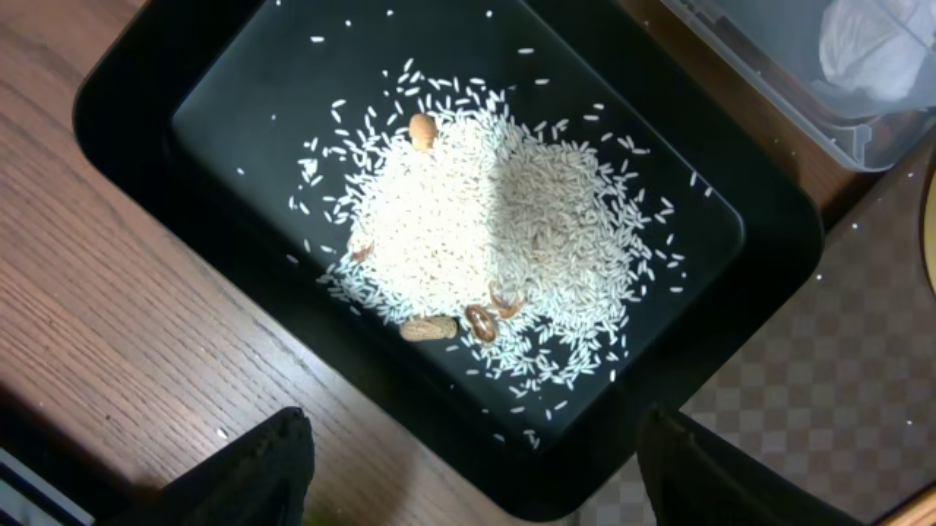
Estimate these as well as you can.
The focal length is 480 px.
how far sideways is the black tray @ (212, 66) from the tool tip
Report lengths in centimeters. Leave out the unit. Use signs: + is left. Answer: 12.0
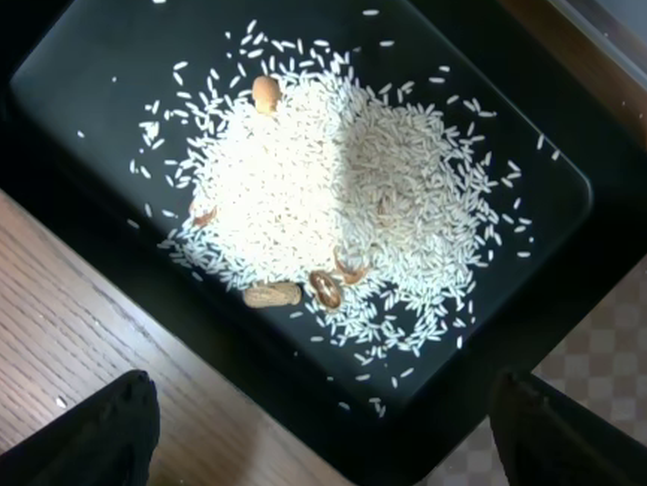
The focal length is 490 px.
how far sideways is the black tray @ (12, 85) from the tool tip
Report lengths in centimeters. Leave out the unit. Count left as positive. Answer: 14.3
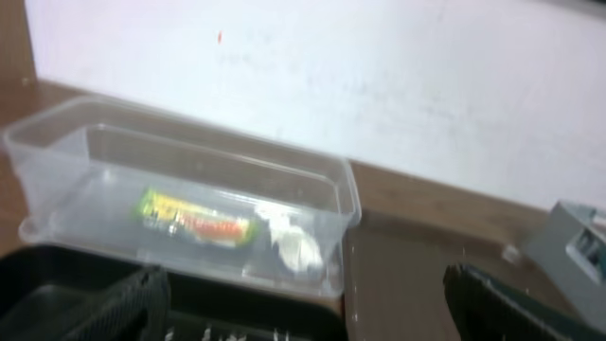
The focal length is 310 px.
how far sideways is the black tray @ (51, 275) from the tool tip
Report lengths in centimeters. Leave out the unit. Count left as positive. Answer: 21.3
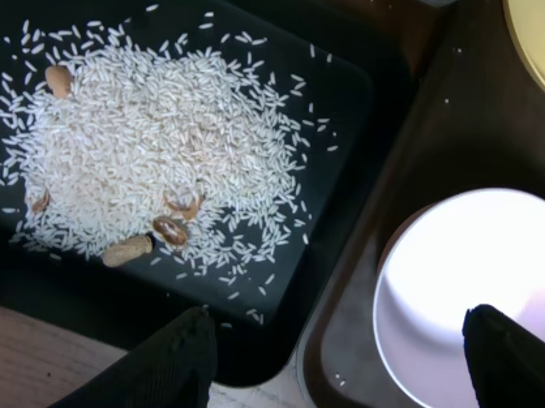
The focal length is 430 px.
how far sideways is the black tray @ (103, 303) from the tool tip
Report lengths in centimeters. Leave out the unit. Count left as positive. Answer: 12.2
